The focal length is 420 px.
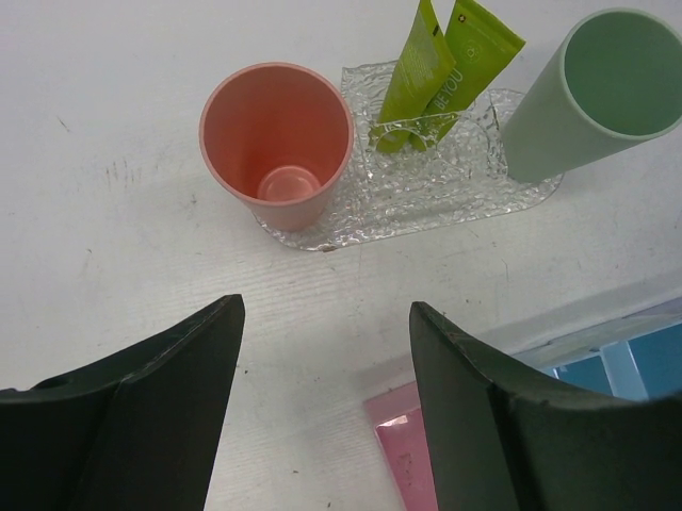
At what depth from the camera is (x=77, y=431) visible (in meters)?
0.06

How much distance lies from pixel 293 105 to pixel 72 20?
0.850 feet

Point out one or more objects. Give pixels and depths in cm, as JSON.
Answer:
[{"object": "pink cup", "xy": [278, 144], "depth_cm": 33.1}, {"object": "green cup", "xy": [602, 89], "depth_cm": 31.6}]

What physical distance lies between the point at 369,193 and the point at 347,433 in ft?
0.67

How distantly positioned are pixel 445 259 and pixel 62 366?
0.33 metres

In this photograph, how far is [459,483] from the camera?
0.09 metres

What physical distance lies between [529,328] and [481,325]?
0.142 ft

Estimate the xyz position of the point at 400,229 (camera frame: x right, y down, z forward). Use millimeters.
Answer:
(54, -27, 370)

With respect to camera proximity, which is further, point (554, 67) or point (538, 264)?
point (538, 264)

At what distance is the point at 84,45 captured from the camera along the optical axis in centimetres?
37.4

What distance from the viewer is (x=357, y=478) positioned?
0.34 meters

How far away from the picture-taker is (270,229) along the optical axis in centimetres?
36.2

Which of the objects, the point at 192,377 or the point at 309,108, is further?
the point at 309,108

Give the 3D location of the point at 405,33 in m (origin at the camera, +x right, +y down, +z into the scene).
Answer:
(0.063, -0.215, 0.395)

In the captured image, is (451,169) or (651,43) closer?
(651,43)

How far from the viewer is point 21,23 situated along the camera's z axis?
1.222 ft

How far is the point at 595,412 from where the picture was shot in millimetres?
42

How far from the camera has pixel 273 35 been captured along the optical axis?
0.39 metres
